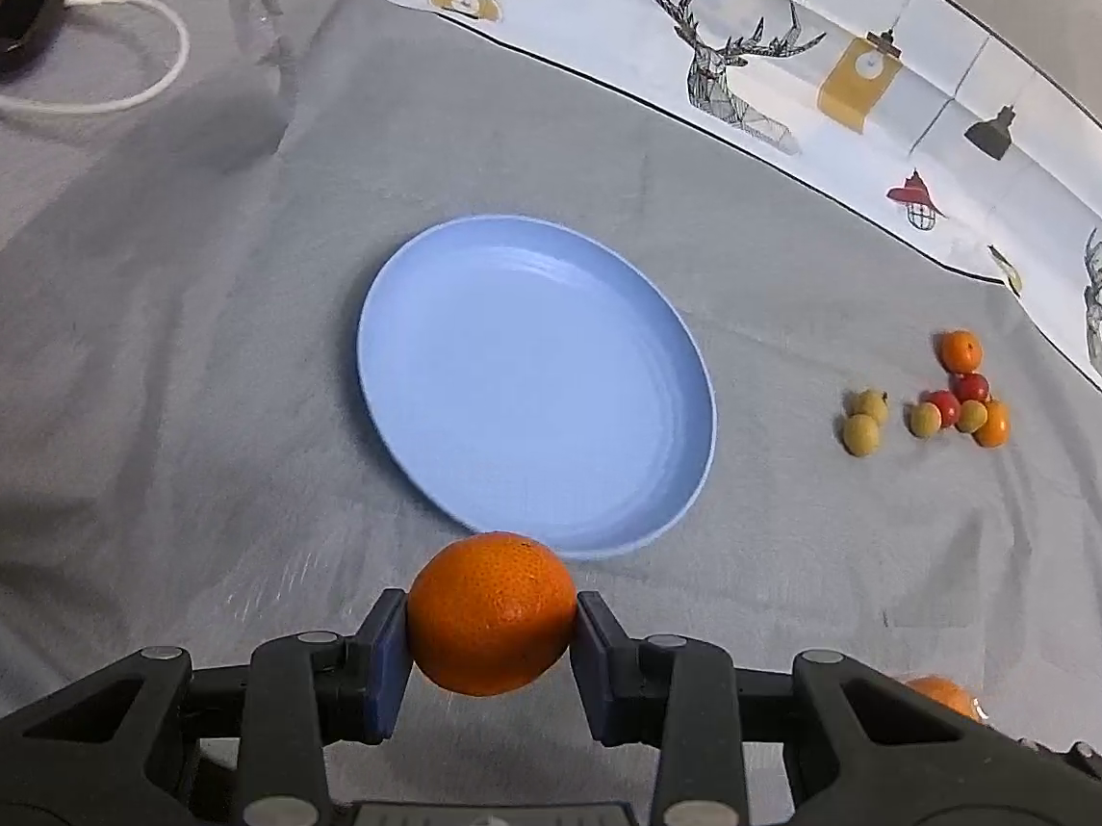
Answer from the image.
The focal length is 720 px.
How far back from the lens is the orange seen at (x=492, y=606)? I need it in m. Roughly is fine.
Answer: 0.13 m.
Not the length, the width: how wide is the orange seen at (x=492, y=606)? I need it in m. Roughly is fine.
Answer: That'd be about 0.03 m.
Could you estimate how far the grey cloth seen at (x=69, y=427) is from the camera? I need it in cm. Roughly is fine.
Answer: I'd say 22 cm.
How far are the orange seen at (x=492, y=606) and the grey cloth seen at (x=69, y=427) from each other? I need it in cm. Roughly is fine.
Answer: Looks like 18 cm.
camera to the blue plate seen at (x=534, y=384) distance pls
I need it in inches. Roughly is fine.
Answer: About 15 in.
